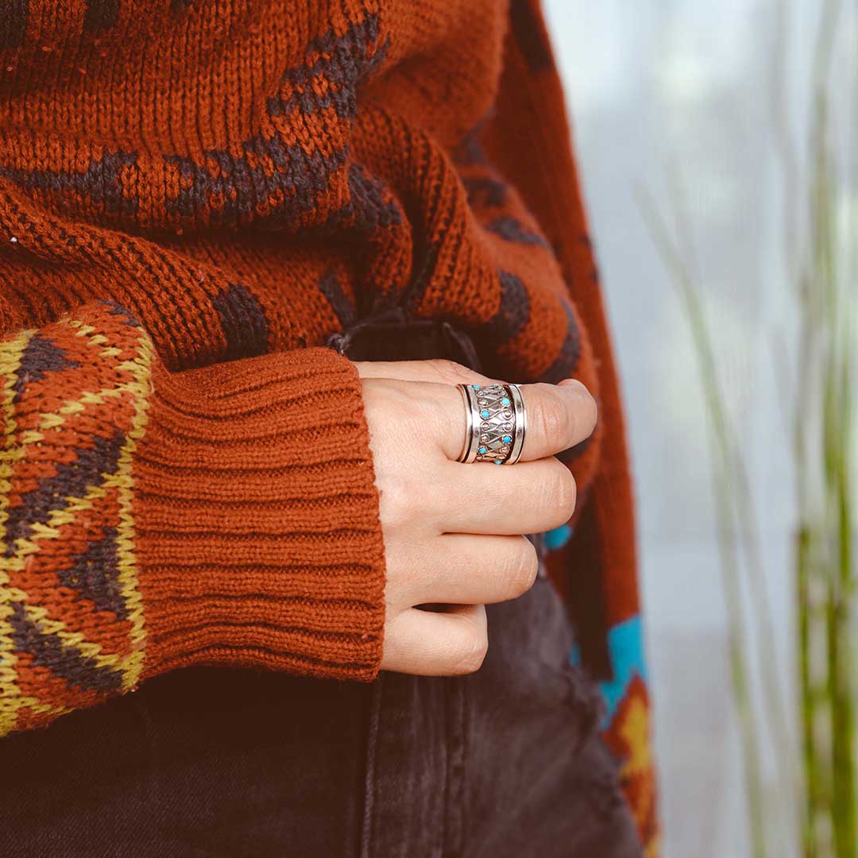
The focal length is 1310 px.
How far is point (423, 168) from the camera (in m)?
0.389
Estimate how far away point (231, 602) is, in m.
0.336
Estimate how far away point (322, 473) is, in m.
0.333
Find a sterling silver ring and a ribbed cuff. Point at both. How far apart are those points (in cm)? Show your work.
Sterling silver ring: pixel (493, 423), depth ≈ 35.2 cm
Ribbed cuff: pixel (260, 518), depth ≈ 33.4 cm
Difference in the image plane ≈ 6.5 cm
Depth difference = 35.2 - 33.4 = 1.8 cm
Total distance = √(difference in the image plane² + depth difference²) = √(6.5² + 1.8²) = 6.7 cm
